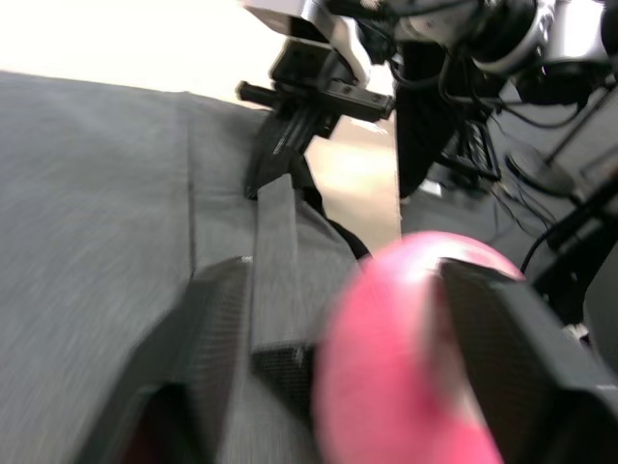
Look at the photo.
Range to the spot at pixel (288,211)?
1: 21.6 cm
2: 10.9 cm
1: 21.6 cm

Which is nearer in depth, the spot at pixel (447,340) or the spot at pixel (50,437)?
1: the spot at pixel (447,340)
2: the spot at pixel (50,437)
1: the spot at pixel (447,340)

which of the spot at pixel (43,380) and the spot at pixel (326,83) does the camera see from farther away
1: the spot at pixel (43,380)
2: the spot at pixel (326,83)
2: the spot at pixel (326,83)

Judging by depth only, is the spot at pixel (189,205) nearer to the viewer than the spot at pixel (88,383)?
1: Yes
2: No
2: No

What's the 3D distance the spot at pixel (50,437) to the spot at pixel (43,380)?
2.0 cm

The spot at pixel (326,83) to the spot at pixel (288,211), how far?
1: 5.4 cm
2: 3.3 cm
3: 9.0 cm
3: 9.0 cm

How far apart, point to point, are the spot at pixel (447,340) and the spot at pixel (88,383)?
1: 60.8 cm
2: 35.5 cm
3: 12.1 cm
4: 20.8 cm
3: 12.1 cm

